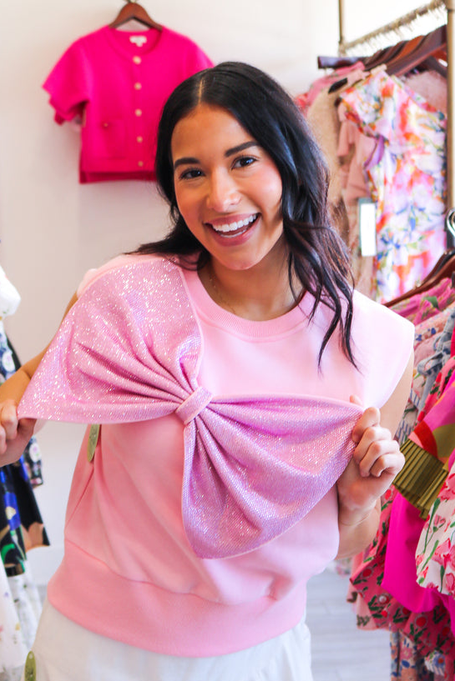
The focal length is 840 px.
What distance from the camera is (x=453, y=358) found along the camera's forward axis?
1.46 metres

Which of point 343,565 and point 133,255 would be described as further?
point 343,565

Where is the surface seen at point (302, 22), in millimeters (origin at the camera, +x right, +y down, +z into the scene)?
(293, -1240, 3333)

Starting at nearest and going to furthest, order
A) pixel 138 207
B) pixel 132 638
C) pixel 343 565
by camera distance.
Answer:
pixel 132 638 < pixel 343 565 < pixel 138 207

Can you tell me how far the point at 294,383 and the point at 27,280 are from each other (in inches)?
95.5

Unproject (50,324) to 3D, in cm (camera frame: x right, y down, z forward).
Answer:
(-71, -6, 336)

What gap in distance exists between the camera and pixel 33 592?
2.04 m

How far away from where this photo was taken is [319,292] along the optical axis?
3.67ft

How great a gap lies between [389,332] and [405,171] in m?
1.69

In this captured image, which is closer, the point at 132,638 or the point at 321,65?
the point at 132,638

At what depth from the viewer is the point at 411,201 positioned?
2727 millimetres

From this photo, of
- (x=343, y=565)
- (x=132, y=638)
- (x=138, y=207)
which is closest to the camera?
(x=132, y=638)

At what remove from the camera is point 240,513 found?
3.29 ft

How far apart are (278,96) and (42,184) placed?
2352 mm

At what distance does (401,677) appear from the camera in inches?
63.8

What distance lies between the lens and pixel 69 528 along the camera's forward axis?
113 centimetres

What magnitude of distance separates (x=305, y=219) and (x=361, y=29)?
2503 millimetres

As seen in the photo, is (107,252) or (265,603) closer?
(265,603)

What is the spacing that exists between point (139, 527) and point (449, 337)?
76 cm

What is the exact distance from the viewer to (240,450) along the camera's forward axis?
1000 millimetres

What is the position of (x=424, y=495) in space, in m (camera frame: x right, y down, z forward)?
(0.30, 0.24, 1.27)

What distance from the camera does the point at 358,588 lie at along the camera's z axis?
4.87 feet

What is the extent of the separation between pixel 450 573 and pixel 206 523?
372 mm
